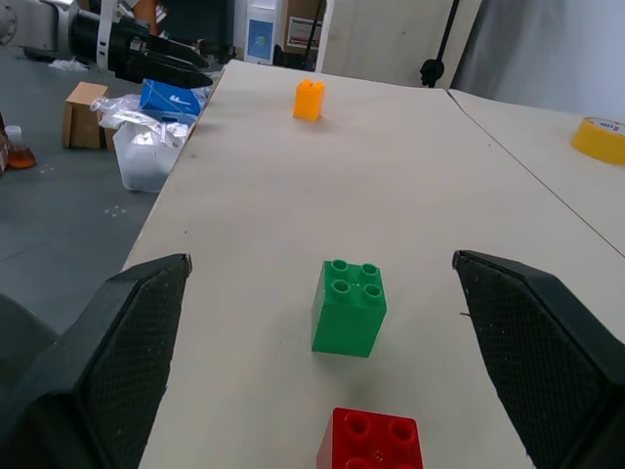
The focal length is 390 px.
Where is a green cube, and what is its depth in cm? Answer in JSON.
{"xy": [350, 302], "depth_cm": 18.3}
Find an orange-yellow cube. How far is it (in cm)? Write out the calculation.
Location: (309, 95)
Endpoints: (305, 119), (311, 82)
Apparent size = √((311 - 305)² + (119 - 82)²) = 37 px
Actual size ≈ 4.5 cm
Depth = focal length × actual size / apparent size = 390 × 4.5 / 37 = 47.4 cm
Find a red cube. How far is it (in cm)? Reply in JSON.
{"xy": [361, 440], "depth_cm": 12.6}
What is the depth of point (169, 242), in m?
0.250
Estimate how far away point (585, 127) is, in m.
0.560
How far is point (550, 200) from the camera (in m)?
0.392
